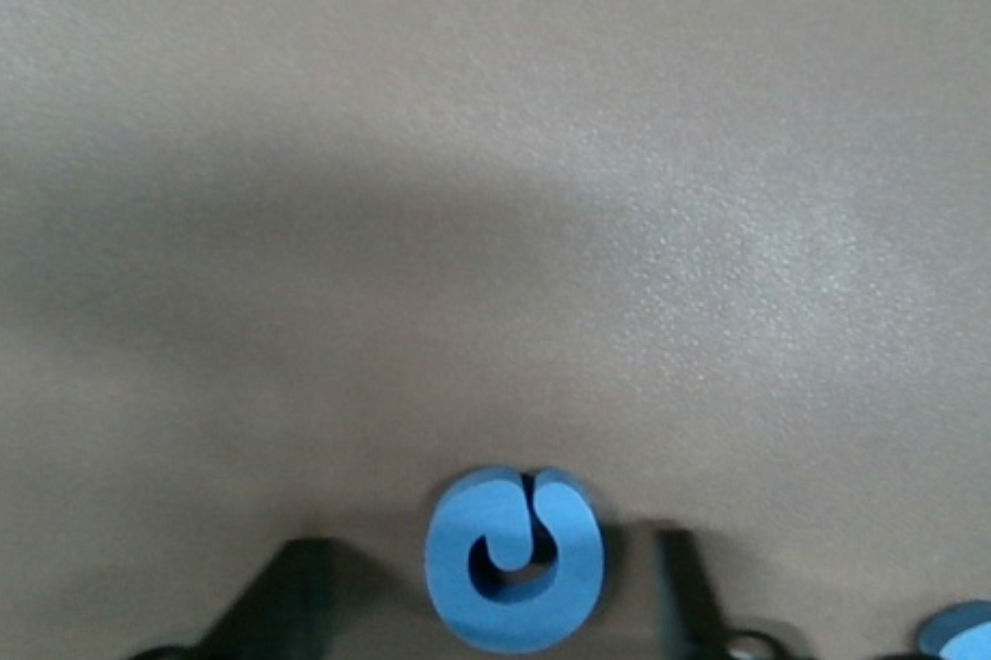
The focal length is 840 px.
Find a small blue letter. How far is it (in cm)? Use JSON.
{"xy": [480, 540], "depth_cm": 14.7}
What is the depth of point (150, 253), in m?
0.146
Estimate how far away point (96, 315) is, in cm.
14.5
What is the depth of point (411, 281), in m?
0.148
